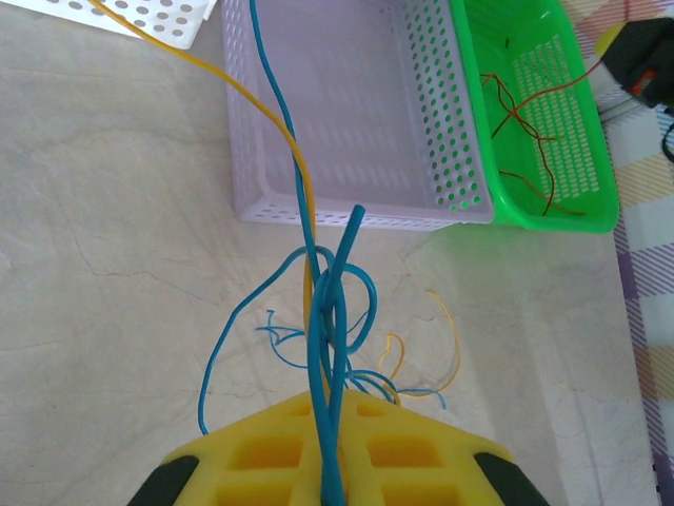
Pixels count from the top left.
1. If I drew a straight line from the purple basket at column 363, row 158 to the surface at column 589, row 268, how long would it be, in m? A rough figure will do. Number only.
0.45
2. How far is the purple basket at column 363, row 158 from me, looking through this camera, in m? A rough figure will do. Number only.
0.45
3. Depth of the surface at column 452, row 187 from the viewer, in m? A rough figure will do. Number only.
0.46
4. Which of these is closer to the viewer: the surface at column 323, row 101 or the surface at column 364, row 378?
surface at column 364, row 378
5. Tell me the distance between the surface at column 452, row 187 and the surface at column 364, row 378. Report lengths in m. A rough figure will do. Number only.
0.23
